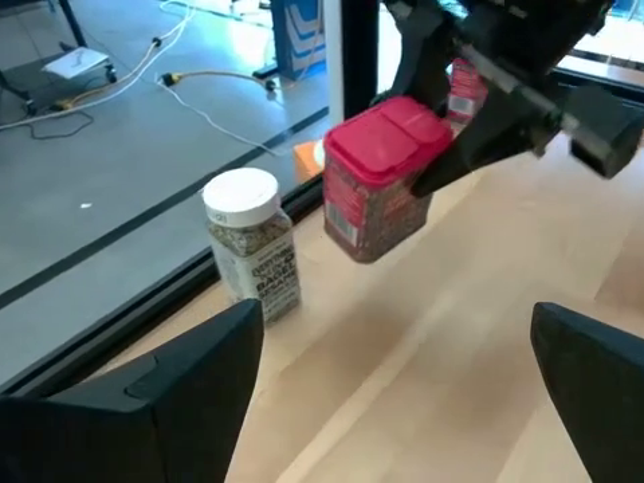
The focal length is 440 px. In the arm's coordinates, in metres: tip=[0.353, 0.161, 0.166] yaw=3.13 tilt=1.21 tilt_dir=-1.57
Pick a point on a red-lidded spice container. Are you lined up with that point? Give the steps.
Red-lidded spice container: at (374, 179)
Spot straight below the gripper: below the picture
Error right in the picture ~ 0.003 m
Error up in the picture ~ 0.117 m
Picture right, in the arm's axes = (cos(yaw), sin(yaw)) = (cos(3.13), sin(3.13)) = (-1.000, 0.012)
Picture up, in the arm's axes = (-sin(yaw), cos(yaw)) = (-0.012, -1.000)
Move = error right * picture right + error up * picture up = 0.003 * (-1.000, 0.012) + 0.117 * (-0.012, -1.000) = (-0.004, -0.117) m
New position = tip + move = (0.353, 0.161) + (-0.004, -0.117) = (0.349, 0.044) m
Length of the move = sqrt((-0.004)**2 + (-0.117)**2) = 0.117 m
Lined up (within 0.02 m)? 0.117 >= 0.02, so no
